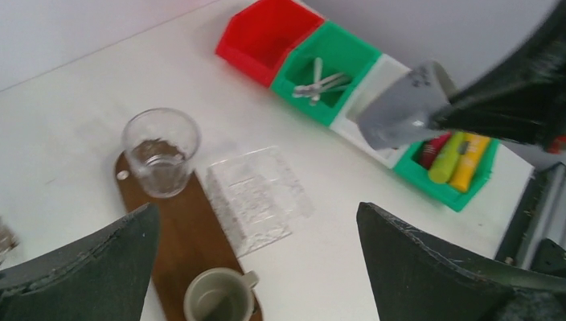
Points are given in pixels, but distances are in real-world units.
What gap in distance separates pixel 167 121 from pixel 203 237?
0.482 feet

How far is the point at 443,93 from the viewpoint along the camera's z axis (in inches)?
11.78

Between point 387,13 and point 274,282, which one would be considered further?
point 387,13

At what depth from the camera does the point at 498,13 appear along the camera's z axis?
649mm

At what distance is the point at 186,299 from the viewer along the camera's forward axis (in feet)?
1.080

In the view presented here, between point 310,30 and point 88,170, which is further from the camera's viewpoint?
point 310,30

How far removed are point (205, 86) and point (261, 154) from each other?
0.566 feet

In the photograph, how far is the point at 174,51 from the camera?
24.44 inches

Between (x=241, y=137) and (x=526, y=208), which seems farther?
(x=526, y=208)

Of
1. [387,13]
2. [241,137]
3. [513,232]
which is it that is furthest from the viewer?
[387,13]

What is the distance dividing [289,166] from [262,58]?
0.811 feet

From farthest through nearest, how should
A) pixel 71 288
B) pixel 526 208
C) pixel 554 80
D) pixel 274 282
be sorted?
pixel 526 208, pixel 274 282, pixel 554 80, pixel 71 288

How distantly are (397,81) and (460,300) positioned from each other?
0.961 ft

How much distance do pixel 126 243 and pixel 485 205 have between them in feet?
2.099

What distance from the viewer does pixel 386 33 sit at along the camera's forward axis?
2.606ft

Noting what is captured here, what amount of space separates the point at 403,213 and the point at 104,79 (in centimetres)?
52.5

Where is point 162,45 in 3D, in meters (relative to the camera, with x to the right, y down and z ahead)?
(-0.220, -0.210, 0.621)

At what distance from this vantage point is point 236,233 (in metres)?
0.439

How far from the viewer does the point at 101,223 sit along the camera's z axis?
420 mm

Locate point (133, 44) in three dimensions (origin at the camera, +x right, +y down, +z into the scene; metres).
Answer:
(-0.268, -0.206, 0.603)

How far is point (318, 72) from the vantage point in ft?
2.096

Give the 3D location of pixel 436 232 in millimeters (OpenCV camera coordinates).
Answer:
(239, 113, 549)

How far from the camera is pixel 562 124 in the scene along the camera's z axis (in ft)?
0.838
